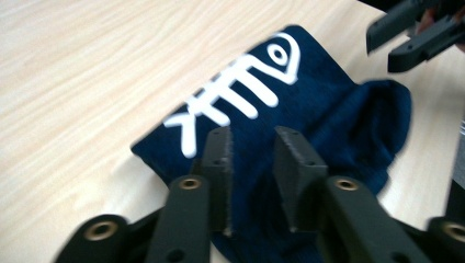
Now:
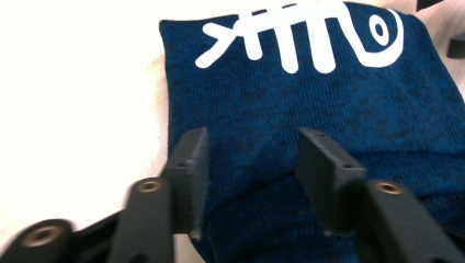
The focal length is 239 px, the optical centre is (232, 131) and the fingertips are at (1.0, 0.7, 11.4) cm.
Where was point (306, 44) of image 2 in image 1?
[249, 92]
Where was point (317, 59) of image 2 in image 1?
[264, 98]
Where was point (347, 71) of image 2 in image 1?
[285, 95]
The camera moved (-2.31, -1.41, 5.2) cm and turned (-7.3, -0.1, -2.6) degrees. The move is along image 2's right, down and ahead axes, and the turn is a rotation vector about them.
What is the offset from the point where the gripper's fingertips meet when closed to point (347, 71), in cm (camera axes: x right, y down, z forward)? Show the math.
Same point in image 1: (285, 95)
Lens distortion: small
Corrected for the turn = (285, 95) rotated by (7.3, 0.1, 2.6) degrees = (289, 66)
Shift in x = 289 - 347 = -58 px
Pixels from centre = 289 - 232 = 57 px
Depth = (focal length * move right - pixels from centre * move ahead) / shift = (239 * (-2.31) - 57 * 5.2) / (-58) = (-552.09 - 296.4) / (-58) = -848.49 / (-58) = 14.6 cm
Right of the camera = (x - centre x) * depth / focal length = (347 - 232) * 14.6 / 239 = 7.0 cm
Down from the camera = (y - centre y) * depth / focal length = (71 - 131) * 14.6 / 239 = -3.7 cm
From the fingertips = (right, down, depth) - fingertips = (7.0, -3.7, 14.6) - (1.0, 0.7, 11.4) = (6.0, -4.4, 3.2) cm
Between the fingers? no
